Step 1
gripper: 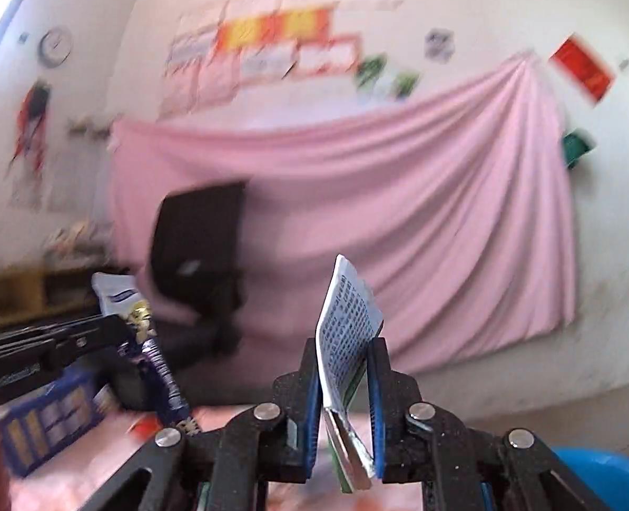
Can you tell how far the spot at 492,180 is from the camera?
Approximately 102 centimeters.
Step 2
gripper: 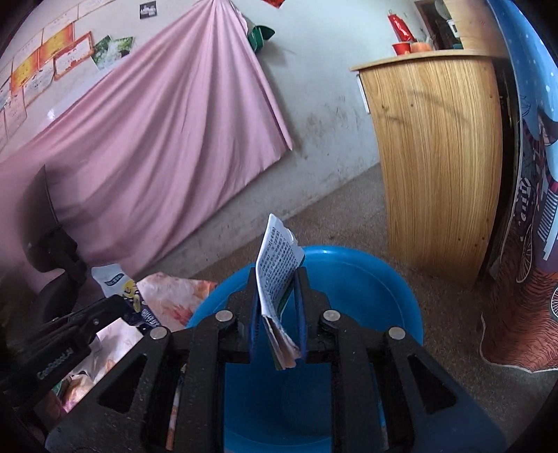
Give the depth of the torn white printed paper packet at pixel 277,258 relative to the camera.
Approximately 11 centimeters.
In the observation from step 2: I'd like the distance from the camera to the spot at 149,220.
Approximately 91 centimeters.
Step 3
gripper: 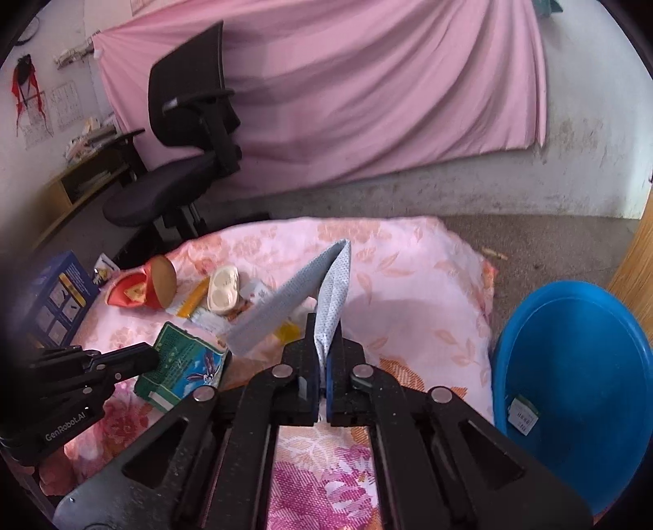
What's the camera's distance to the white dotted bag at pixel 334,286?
Approximately 12 centimeters.
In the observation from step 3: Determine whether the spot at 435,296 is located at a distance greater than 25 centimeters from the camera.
No.
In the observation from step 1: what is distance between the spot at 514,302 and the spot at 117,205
Approximately 159 centimeters.
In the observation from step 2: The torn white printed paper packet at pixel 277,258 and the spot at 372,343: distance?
Approximately 7 centimeters.
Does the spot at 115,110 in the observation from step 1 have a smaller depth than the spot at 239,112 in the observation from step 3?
No.
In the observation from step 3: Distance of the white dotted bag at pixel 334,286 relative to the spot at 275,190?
Approximately 96 centimeters.
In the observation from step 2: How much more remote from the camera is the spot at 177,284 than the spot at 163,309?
Approximately 7 centimeters.
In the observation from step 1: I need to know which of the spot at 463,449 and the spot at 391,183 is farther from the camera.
The spot at 391,183.
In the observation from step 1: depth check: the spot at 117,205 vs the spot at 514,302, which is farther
The spot at 117,205.
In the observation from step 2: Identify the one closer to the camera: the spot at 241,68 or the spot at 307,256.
The spot at 307,256.
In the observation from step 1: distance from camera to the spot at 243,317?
Approximately 113 centimeters.
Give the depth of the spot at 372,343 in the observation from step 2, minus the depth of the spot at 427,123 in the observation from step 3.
-69 centimeters.
